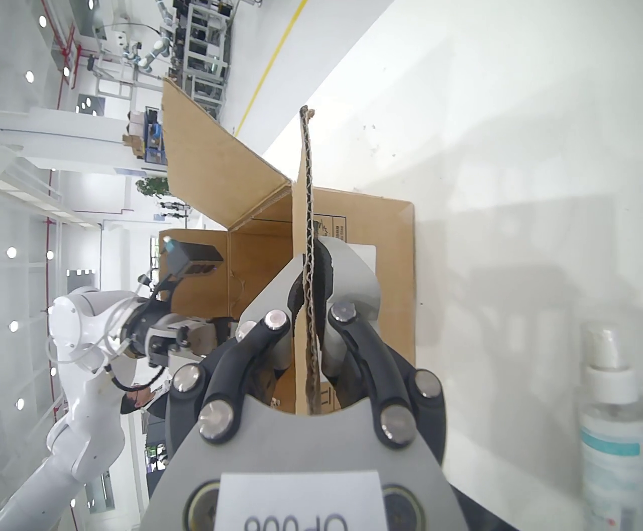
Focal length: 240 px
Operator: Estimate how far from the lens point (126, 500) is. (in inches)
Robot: I'd estimate 189.5 inches.
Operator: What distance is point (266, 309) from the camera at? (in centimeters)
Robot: It's 9.3 centimeters away.
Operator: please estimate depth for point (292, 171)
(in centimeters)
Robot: That's 58.0 centimeters.
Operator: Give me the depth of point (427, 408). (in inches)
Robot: It's roughly 2.5 inches from the lens.
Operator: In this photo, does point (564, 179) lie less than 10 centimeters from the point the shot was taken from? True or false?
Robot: False.
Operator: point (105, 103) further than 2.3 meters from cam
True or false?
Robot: True.
